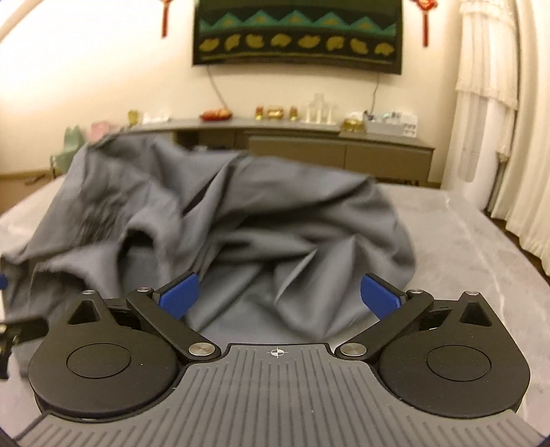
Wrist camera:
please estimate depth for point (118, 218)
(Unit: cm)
28.3 cm from the camera.
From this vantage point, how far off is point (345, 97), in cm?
That's 163.1 cm.
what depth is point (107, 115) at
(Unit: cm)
Approximately 173.7 cm.
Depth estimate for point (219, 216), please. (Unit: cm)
I'd estimate 25.9 cm.
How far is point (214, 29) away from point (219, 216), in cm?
173.7 cm
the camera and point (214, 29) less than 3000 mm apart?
yep
